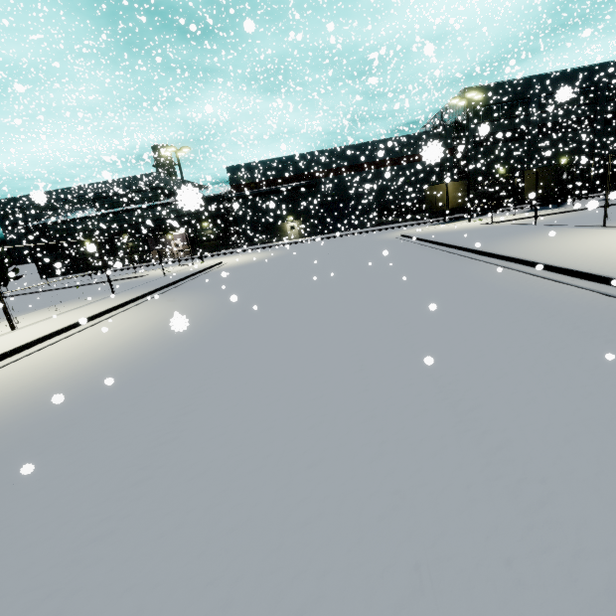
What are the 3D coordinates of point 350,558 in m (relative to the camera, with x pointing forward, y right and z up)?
(2.37, 0.32, -1.86)

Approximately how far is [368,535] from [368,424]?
1.38 meters

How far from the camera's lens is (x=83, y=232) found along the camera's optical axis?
152 feet

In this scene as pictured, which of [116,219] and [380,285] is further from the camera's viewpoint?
[116,219]

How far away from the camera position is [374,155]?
138 feet

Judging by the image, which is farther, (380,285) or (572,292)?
(380,285)

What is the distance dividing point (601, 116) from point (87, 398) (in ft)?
192

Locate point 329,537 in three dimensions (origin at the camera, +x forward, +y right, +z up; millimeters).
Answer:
(2562, 173, -1839)

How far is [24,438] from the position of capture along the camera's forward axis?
479 cm

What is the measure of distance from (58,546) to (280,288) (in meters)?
10.6

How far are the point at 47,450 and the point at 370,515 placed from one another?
14.6 ft

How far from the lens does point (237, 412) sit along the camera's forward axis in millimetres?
4518

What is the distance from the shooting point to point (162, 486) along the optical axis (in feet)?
11.2

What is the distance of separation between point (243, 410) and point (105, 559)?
6.93 ft

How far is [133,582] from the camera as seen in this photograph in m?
2.47

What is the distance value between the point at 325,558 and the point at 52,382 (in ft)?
23.5

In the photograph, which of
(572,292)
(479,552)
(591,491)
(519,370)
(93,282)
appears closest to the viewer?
(479,552)

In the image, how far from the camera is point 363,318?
767cm

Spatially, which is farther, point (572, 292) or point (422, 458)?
point (572, 292)

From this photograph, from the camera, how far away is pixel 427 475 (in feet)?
9.74

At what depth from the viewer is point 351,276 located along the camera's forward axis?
42.9 ft

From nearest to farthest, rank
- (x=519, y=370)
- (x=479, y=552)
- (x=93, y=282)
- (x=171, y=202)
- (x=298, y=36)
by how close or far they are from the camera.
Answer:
(x=479, y=552)
(x=519, y=370)
(x=298, y=36)
(x=93, y=282)
(x=171, y=202)

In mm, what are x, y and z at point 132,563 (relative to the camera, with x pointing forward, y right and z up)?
(2617, -1425, -2081)
